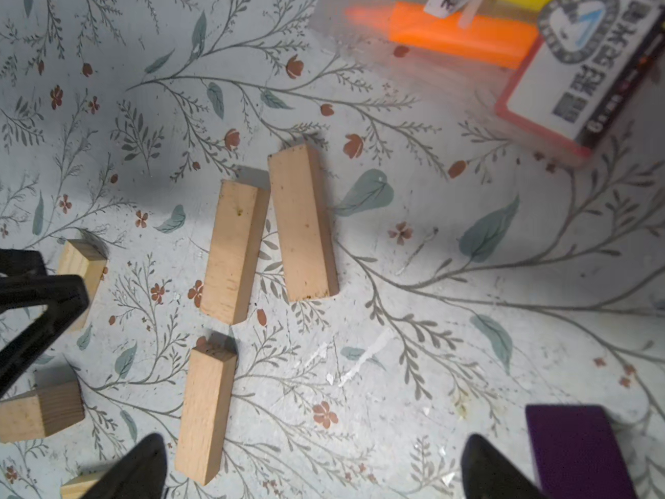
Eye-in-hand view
Q1. As pictured, is the numbered tan block at column 41, row 412 to the right or the left of the gripper fingers?
A1. left

Q2. If the fingertips moved straight toward the purple block at column 579, row 465 and could travel 0.06 m, would they fall short of it?
A2. Yes.

Q3. which direction in depth does the numbered tan block at column 41, row 412 travel to get to the purple block at column 579, row 465: farther from the camera or closer to it?
A3. closer

